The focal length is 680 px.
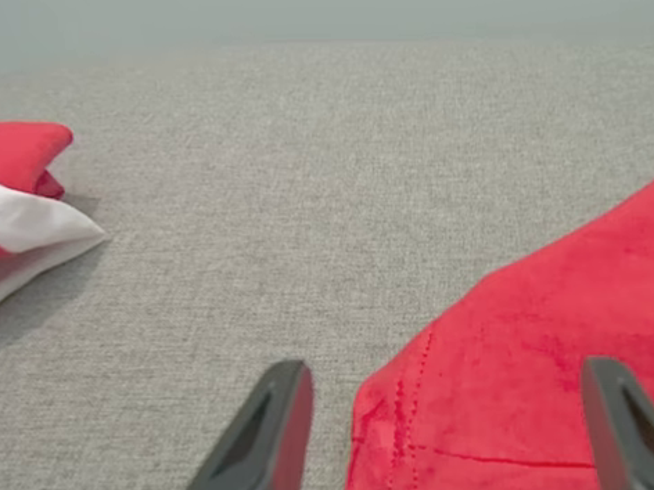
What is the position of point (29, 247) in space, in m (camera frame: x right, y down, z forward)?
(-0.085, 0.002, 0.219)

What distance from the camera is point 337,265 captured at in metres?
0.22

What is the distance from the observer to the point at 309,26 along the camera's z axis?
0.71 m

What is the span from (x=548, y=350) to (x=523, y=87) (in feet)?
0.60

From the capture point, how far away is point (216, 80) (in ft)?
1.24

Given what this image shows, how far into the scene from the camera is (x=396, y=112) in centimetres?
31.1

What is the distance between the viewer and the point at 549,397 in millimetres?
162

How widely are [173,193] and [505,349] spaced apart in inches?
6.00

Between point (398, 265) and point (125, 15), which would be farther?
point (125, 15)

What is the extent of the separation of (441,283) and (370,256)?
0.03m

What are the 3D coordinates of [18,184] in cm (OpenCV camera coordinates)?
(-8.9, -1.7, 22.4)

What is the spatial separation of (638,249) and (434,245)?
65mm

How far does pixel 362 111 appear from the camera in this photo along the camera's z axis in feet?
1.04

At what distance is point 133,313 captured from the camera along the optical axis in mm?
222

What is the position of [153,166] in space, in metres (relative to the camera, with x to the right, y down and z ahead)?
(-0.068, -0.030, 0.300)

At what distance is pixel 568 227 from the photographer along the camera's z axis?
219 millimetres

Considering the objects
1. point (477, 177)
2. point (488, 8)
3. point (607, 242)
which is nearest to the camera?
point (607, 242)

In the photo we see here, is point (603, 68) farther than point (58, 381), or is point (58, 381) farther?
point (603, 68)

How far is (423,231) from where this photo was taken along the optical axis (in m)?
0.23

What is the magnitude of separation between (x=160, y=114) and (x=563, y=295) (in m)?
0.23

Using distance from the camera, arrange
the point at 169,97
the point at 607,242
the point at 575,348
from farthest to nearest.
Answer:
the point at 169,97
the point at 607,242
the point at 575,348

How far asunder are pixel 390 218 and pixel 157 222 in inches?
3.29

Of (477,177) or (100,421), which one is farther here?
(477,177)
